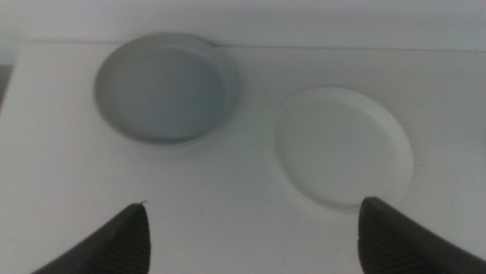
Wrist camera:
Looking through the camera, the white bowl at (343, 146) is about forty-seven centimetres away.
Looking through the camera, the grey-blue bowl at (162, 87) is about forty-eight centimetres away.
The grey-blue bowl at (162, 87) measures twenty centimetres across.
